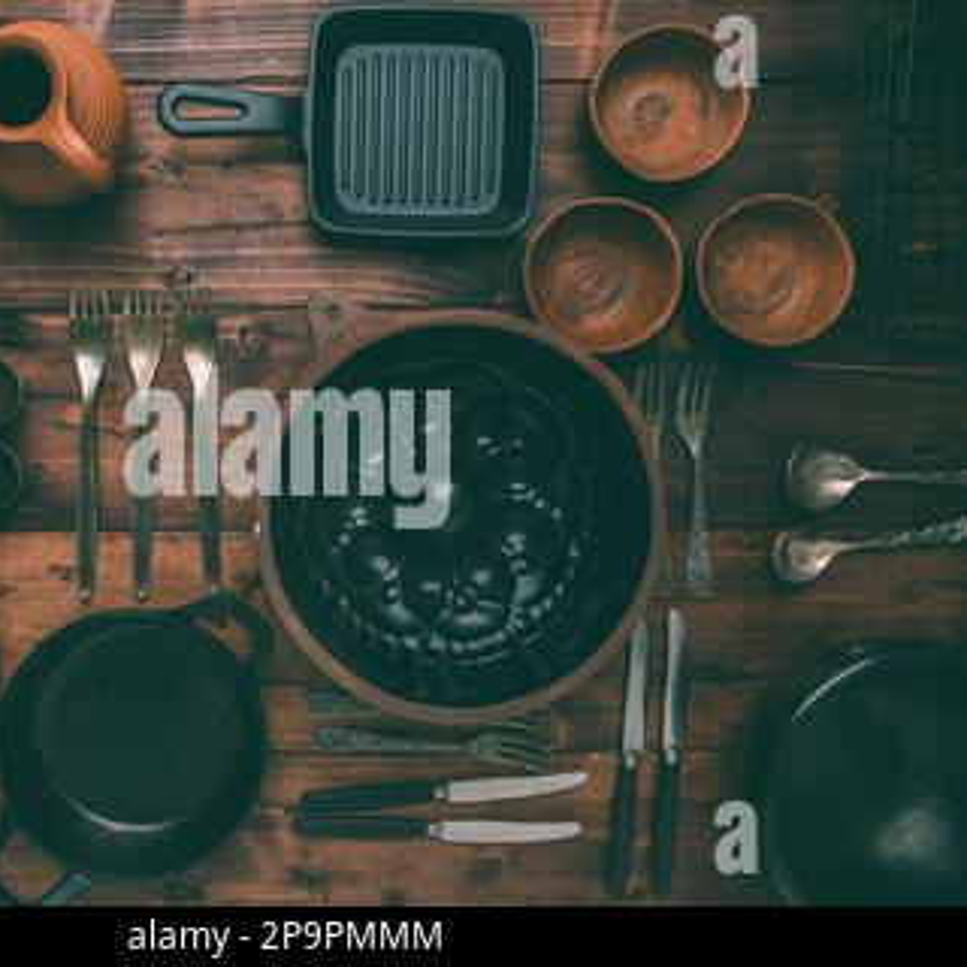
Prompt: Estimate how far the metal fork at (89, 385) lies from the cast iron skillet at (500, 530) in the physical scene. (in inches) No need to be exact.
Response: 11 inches

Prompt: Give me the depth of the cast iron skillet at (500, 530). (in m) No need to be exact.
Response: 0.92 metres

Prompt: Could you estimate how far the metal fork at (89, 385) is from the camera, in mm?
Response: 942 millimetres

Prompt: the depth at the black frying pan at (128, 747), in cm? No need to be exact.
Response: 95 centimetres

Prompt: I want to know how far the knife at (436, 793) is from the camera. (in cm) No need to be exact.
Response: 95 centimetres

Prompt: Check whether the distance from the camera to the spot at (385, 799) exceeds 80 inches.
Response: no

